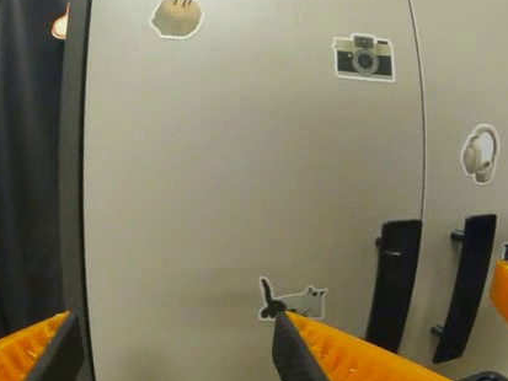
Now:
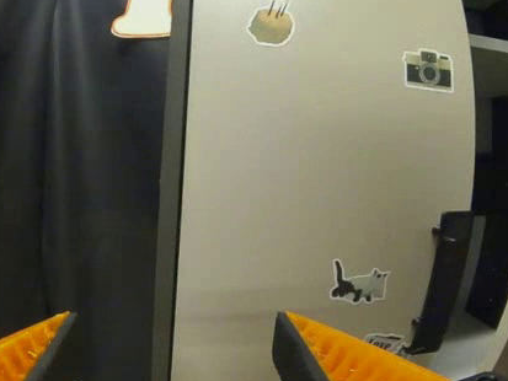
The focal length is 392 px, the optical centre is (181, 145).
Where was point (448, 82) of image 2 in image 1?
[388, 70]
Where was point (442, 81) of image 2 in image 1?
[380, 69]
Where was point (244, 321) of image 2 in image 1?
[167, 330]
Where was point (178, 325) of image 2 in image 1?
[98, 342]
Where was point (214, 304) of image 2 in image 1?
[127, 311]
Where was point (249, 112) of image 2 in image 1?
[153, 111]
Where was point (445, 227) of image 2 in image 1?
[389, 226]
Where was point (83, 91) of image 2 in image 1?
[25, 96]
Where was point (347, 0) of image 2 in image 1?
out of view
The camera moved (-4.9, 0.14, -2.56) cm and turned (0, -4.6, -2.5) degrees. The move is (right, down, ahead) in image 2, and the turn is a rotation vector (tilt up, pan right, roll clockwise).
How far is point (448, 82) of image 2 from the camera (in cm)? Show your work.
In image 1: (388, 70)
Lens distortion: too large to triangulate
Depth by eye: about 28.0 cm
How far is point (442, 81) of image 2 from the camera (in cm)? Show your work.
In image 1: (380, 69)
Lens distortion: too large to triangulate
Depth by eye: about 28.1 cm
